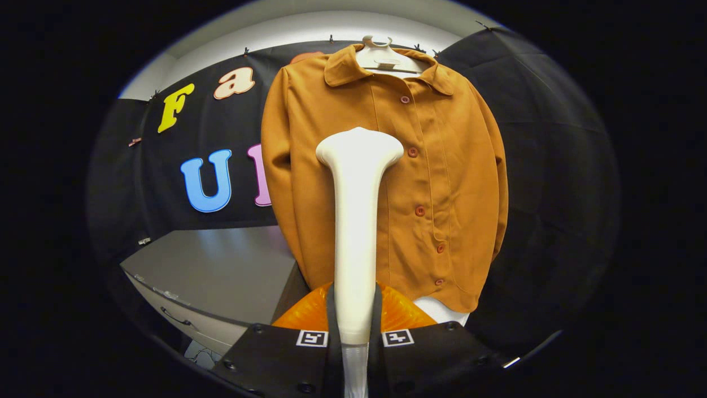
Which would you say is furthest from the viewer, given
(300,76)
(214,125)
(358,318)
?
(214,125)

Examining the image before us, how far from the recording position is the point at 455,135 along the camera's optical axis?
0.267 m

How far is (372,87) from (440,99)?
12.3cm

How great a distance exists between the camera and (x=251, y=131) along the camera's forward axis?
0.700 metres

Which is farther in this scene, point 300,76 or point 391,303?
point 300,76

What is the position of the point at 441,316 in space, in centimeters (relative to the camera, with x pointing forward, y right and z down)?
(29.1, 19.5, 29.5)

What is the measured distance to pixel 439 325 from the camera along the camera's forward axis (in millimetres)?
61

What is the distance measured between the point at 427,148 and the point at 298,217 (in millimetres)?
230

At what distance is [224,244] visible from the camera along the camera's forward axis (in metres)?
0.306

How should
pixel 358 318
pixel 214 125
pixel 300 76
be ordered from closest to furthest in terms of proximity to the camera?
pixel 358 318 → pixel 300 76 → pixel 214 125

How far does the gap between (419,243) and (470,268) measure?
13.9 cm

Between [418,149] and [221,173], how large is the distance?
0.837 metres

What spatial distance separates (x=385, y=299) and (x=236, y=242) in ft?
1.102

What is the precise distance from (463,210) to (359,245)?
0.246 m

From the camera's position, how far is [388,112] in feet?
0.845

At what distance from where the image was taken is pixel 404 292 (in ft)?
0.906

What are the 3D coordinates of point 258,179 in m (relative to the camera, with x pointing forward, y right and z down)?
(0.751, -0.427, -0.104)

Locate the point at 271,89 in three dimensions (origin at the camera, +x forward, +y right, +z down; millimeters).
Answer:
(249, -144, -224)

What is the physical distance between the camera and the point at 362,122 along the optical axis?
0.259m

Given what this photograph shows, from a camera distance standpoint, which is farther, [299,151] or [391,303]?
[299,151]

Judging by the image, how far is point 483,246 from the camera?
0.278 meters

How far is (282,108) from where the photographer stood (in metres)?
0.253

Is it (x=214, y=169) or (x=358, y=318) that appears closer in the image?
(x=358, y=318)
